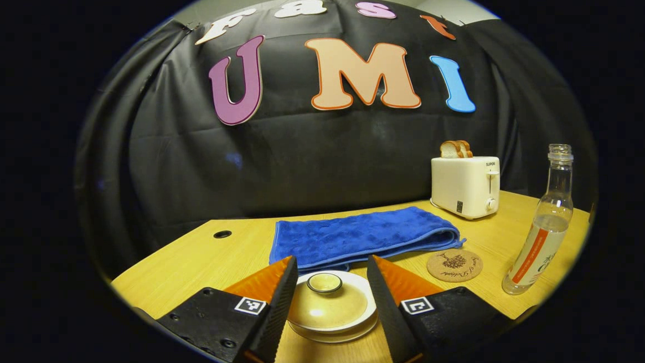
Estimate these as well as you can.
Say whether the folded blue towel at 361,236 is located less than 50 centimeters from the camera that shot this. Reply YES or NO.
YES

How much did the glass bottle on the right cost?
I can't tell the bottle's price from the photo.

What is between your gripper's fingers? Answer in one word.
Lid

Please give distance of the round cork coaster at 454,266 from the white toaster at 465,185.
~22.1 centimeters

Not the pixel distance, the real one: how far is the spot at 200,260 from the folded blue towel at 361,236?
~32.4 centimeters

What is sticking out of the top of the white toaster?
Slices of bread

How far into the scene is the spot at 200,260, counting from the camera?
~26.2 centimeters

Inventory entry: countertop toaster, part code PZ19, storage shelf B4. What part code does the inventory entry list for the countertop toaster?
The part code listed for the countertop toaster is PZ19.

